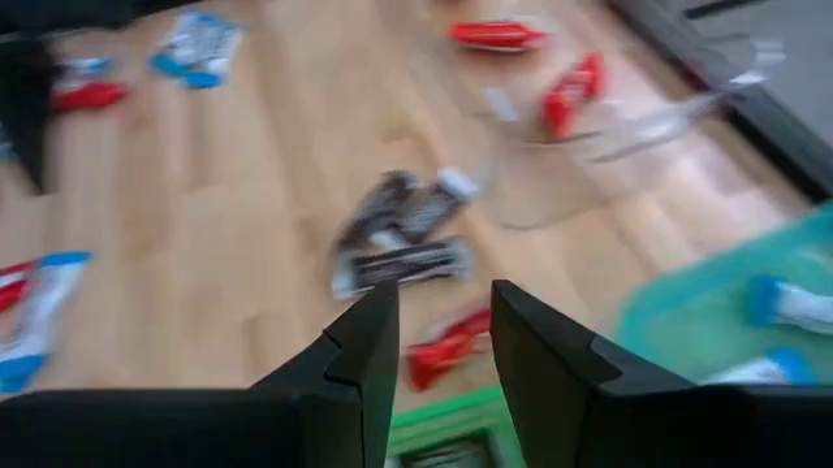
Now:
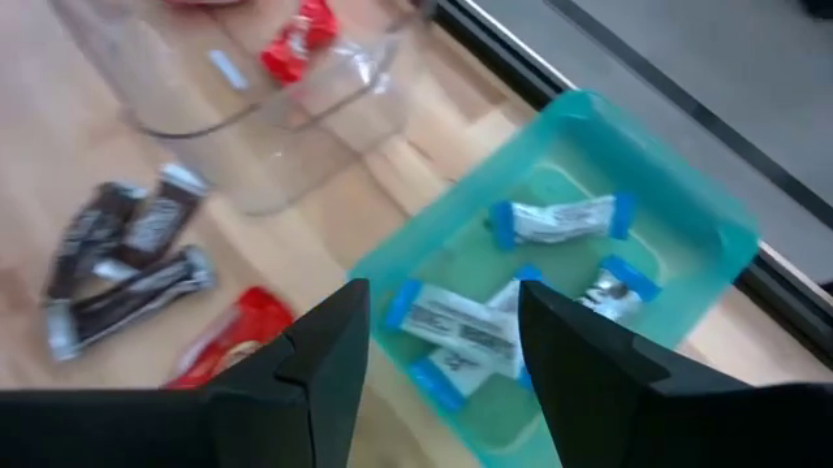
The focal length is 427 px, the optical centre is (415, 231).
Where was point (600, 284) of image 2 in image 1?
out of view
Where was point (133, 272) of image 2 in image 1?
[406, 245]
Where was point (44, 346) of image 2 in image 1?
[327, 285]
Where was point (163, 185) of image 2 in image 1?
[436, 184]
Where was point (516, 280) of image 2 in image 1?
[768, 358]
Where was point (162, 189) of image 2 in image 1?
[435, 186]
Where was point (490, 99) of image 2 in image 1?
[749, 178]
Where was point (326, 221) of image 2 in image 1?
[570, 249]
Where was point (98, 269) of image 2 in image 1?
[379, 235]
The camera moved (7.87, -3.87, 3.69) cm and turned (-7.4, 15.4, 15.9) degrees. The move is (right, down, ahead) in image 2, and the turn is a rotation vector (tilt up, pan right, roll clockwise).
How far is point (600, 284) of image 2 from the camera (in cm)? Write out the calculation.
In image 1: out of view, so can't triangulate
Estimated depth ≈ 24.9 cm
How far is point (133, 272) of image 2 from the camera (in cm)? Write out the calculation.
In image 1: (406, 245)
Lens distortion: small
Without the rotation = (406, 245) rotated by (7.4, -15.4, -15.9) degrees = (285, 208)
Disparity in x = 285 - 133 = 152 px
Pixels from centre = 285 - 415 = -130 px
Depth = (focal length × move right - pixels from centre × move ahead) / disparity = (427 × 7.87 - (-130) × 3.69) / 152 = (3360.49 - (-479.7)) / 152 = 3840.19 / 152 = 25.3 cm
